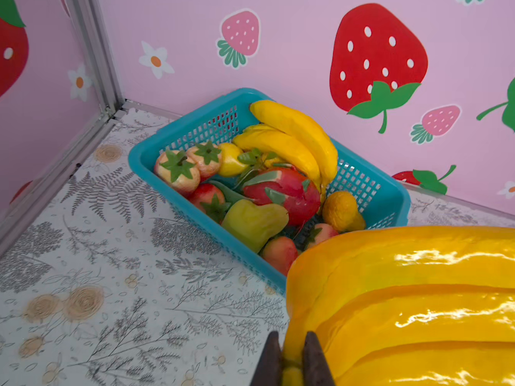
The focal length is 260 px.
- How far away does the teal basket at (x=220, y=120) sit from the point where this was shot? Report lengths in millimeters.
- ~441mm
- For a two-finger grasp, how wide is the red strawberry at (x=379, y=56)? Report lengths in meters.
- ~0.175m
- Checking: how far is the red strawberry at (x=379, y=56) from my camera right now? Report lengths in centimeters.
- ~44.7cm
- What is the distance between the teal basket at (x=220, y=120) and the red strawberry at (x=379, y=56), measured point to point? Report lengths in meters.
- ~0.294m
